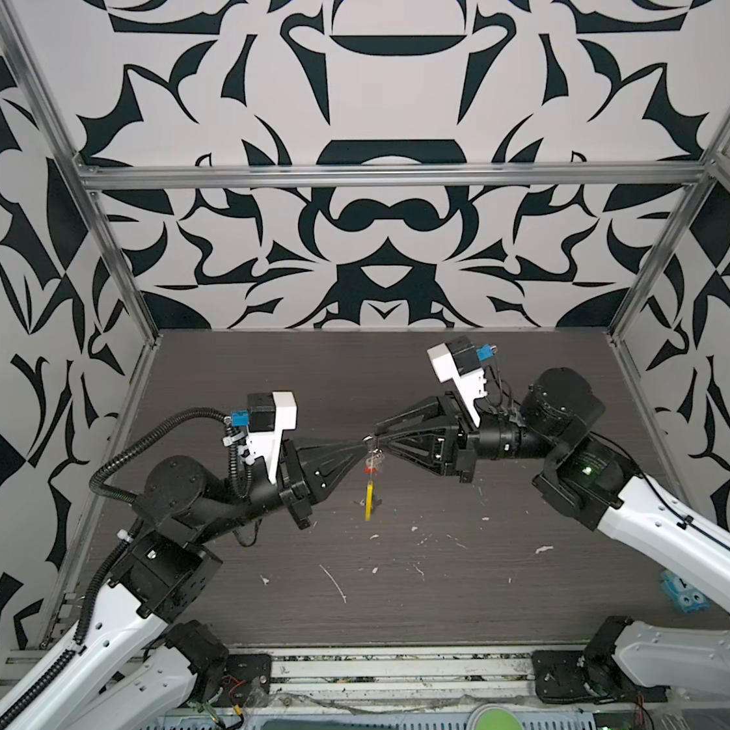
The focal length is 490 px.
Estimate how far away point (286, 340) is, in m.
1.214
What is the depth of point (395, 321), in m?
1.254
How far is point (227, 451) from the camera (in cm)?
48.6
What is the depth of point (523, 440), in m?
0.536
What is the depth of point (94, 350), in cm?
103.4
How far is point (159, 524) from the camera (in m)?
0.438
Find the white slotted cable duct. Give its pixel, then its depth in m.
(553, 728), 0.720 m
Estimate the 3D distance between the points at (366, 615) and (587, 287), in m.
0.886
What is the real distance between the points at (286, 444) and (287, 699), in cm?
45.1
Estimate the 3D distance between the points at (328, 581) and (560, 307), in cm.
84.7
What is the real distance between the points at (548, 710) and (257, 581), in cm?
49.4
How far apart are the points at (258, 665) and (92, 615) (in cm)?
38.1
